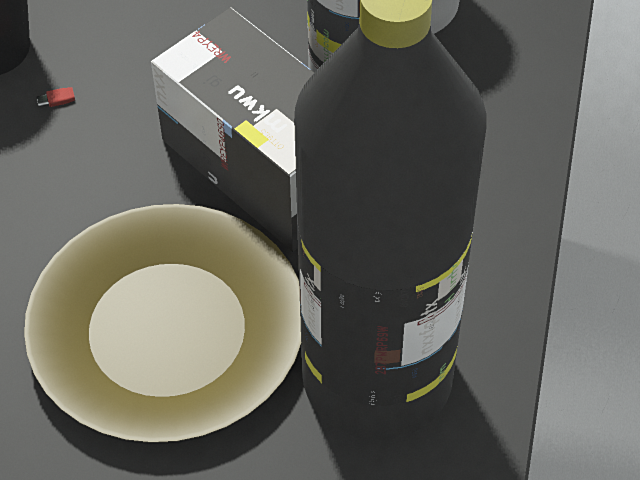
From the lens, the plug at column 56, row 97 is about 99 cm away.
From the lens, the plate at column 164, row 323 is about 89 cm away.
From the lens, the bottle at column 385, row 221 is about 68 cm away.
